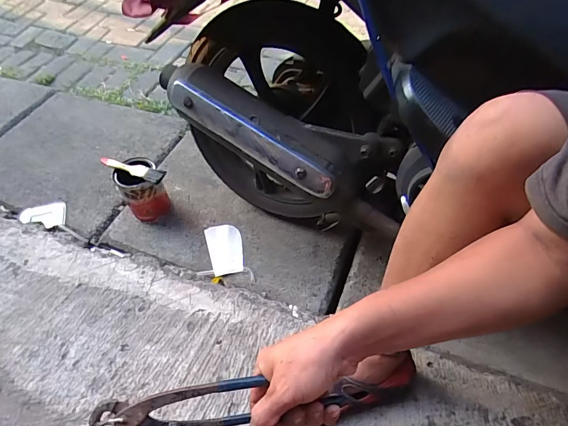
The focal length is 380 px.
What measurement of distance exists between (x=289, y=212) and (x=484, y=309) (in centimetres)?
59.9

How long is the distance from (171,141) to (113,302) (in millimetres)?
584

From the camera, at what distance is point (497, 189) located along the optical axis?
369mm

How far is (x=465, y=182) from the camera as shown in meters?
0.379

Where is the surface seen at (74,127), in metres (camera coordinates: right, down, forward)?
(-0.673, -0.275, 1.211)

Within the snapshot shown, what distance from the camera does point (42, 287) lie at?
0.734m

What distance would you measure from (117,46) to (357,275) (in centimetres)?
144.3

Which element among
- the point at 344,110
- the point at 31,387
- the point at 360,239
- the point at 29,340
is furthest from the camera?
the point at 360,239

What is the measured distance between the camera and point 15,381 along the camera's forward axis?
57.7cm

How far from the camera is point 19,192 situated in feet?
3.532

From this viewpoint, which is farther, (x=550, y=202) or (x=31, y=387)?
(x=31, y=387)

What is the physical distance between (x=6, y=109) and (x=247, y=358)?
1322 mm

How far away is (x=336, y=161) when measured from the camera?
637 millimetres

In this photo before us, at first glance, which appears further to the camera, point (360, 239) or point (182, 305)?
point (360, 239)

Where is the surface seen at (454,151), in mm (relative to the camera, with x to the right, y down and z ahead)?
(172, -62, 382)

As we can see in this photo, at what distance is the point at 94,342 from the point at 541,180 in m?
0.674

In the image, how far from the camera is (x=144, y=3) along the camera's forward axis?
59.8 cm

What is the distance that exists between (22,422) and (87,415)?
0.276 feet

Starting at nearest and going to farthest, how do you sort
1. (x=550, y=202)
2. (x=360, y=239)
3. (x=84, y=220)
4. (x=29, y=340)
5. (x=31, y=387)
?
(x=550, y=202)
(x=31, y=387)
(x=29, y=340)
(x=360, y=239)
(x=84, y=220)

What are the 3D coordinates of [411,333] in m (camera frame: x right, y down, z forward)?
(0.114, 0.107, 0.337)

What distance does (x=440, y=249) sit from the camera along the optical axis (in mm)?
425

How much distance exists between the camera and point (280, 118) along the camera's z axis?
657 millimetres

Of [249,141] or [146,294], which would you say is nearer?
[249,141]
